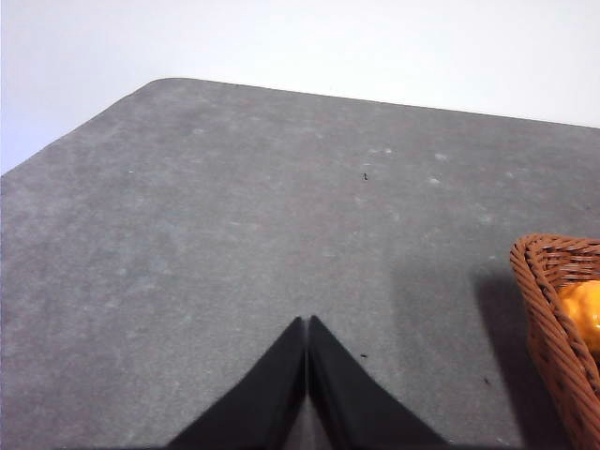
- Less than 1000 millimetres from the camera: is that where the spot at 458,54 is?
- Yes.
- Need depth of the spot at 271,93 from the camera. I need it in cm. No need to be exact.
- I'd estimate 72 centimetres.
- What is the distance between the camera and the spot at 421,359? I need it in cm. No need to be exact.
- It's roughly 27 centimetres from the lens.
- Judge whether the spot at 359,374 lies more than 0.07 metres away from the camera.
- Yes.
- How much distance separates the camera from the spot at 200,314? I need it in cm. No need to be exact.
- Its depth is about 28 centimetres.
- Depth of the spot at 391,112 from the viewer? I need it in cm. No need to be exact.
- 68 centimetres.
